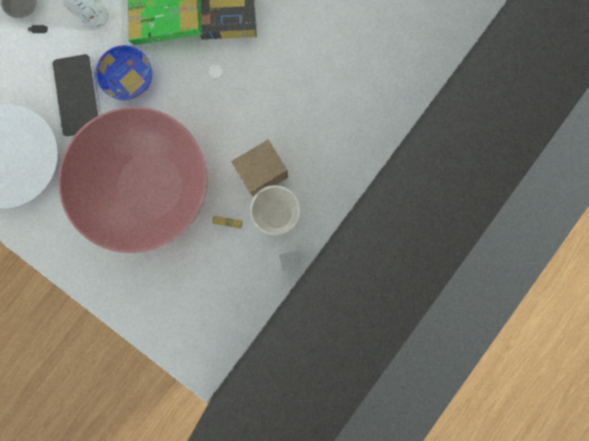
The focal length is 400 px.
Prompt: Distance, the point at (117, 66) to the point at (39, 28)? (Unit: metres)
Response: 0.155 m

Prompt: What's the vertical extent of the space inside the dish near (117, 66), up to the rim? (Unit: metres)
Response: 0.019 m

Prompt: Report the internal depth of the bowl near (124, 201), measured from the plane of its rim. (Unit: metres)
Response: 0.073 m

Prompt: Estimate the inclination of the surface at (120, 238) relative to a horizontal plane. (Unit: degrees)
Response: 52 degrees

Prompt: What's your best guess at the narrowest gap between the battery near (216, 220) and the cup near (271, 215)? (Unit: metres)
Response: 0.032 m

